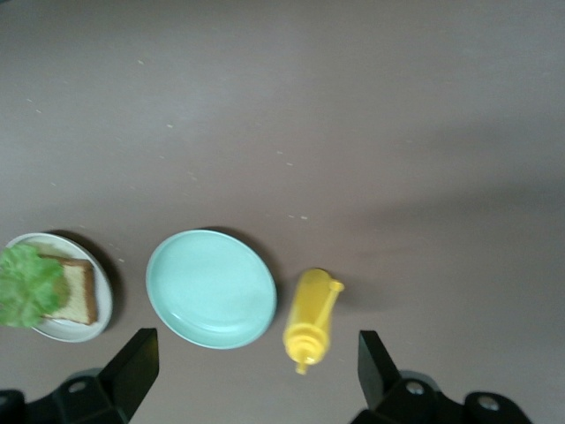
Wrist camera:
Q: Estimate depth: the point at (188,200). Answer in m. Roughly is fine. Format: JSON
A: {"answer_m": 0.50}
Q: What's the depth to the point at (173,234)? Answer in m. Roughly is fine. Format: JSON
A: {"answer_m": 0.52}
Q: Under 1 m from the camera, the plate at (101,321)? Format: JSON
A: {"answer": true}
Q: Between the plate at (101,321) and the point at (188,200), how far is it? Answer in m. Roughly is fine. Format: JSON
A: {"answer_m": 0.27}
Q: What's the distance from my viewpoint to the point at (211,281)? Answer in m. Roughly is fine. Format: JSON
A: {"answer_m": 0.52}
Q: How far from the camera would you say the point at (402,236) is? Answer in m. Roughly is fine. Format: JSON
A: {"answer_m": 0.46}
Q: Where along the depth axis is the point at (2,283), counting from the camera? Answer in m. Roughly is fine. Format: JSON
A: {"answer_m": 0.55}
